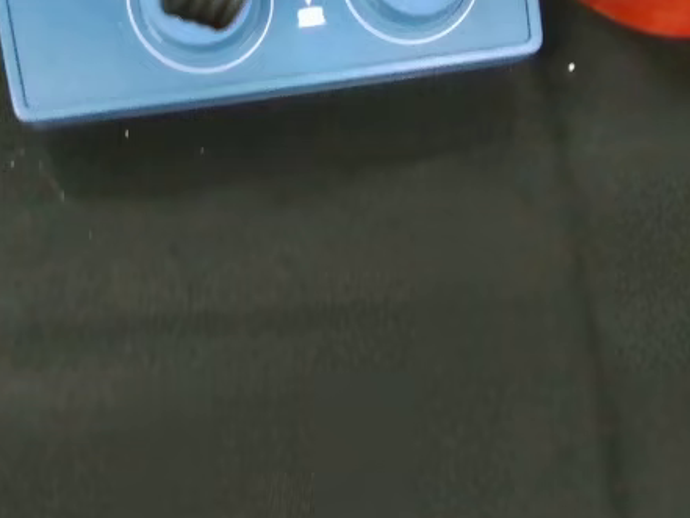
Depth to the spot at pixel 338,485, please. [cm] About 27.3 cm.
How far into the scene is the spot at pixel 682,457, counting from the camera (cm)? Roughly 28.2 cm.
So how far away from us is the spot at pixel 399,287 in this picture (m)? I'd estimate 0.293 m.
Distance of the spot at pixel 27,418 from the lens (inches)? 10.8 in or so.
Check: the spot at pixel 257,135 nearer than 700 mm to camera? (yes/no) Yes.
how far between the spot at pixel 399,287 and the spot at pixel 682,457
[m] The distance is about 0.095 m.
